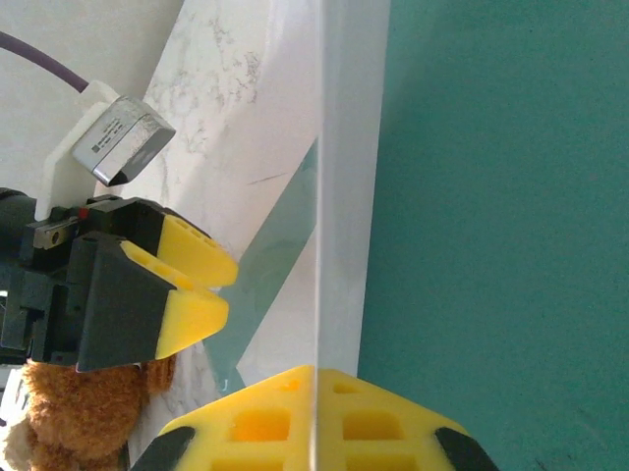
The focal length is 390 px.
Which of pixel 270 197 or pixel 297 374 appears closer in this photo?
pixel 297 374

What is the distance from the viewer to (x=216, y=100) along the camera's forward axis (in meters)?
0.398

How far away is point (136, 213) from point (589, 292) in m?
0.246

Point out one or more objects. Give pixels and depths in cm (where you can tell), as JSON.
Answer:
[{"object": "folder", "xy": [491, 196], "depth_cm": 16.4}, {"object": "sheet", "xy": [349, 177]}]

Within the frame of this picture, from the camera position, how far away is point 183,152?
0.435 metres

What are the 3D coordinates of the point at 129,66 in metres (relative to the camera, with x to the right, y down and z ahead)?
(-0.296, -0.277, 0.614)

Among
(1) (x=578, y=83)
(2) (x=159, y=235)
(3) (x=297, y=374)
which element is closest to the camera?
(3) (x=297, y=374)

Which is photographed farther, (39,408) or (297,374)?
(39,408)

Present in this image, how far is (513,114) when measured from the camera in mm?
164

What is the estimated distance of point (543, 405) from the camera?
0.441ft

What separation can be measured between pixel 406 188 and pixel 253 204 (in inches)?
5.63

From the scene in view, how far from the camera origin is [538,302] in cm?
14.3

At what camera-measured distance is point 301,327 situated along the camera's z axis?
233mm

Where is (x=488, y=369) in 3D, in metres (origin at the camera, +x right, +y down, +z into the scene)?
(0.068, 0.051, 0.150)

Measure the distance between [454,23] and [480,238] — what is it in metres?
0.116

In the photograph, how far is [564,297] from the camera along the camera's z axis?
0.448 ft

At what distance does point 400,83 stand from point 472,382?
0.157m

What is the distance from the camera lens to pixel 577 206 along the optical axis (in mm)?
139
